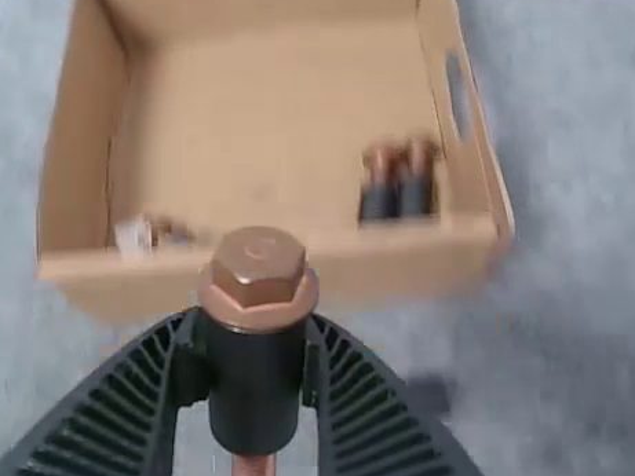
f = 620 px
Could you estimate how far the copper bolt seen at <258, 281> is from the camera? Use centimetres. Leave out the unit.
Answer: 10.6
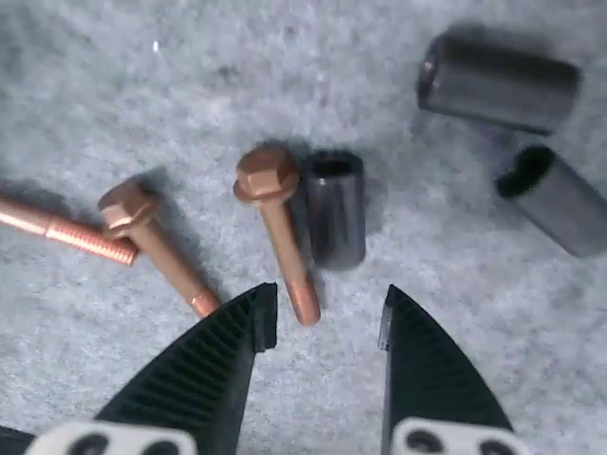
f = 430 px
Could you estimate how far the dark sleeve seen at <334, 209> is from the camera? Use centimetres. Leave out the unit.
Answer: 12.4
